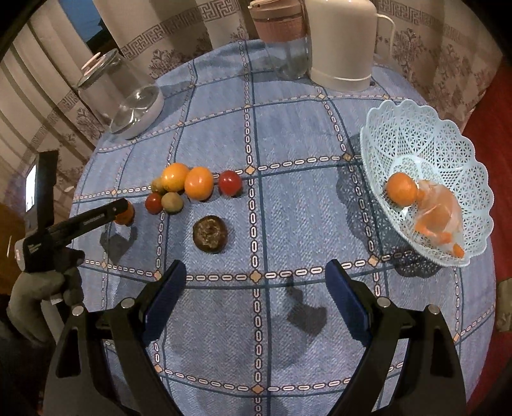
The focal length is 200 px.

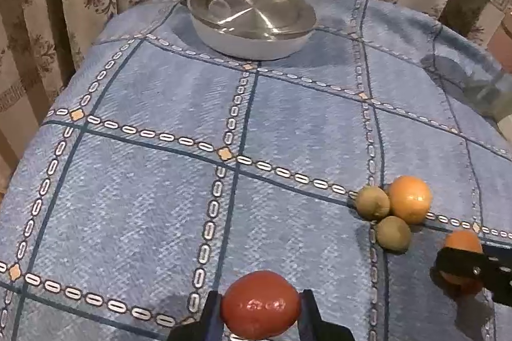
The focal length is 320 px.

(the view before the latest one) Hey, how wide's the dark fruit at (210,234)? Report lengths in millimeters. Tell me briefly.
Maybe 40 mm.
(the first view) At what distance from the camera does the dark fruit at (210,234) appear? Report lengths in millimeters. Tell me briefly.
About 205 mm from the camera.
